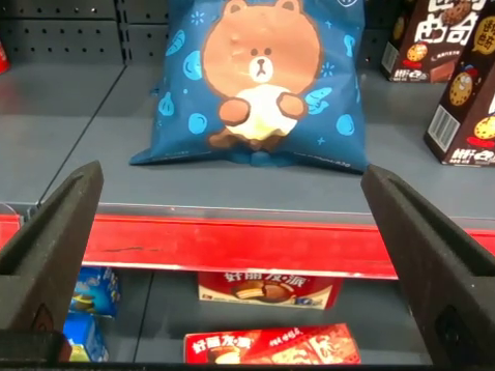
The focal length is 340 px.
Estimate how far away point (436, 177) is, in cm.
27.7
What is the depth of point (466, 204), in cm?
25.1
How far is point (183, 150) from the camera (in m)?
0.265
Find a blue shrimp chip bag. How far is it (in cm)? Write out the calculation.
Position in the image: (259, 106)
Edges: (159, 84), (357, 84)
Apparent size = 357 - 159 = 198 px
Real size ≈ 14.9 cm
Depth = focal length × real size / apparent size = 340 × 14.9 / 198 = 25.6 cm
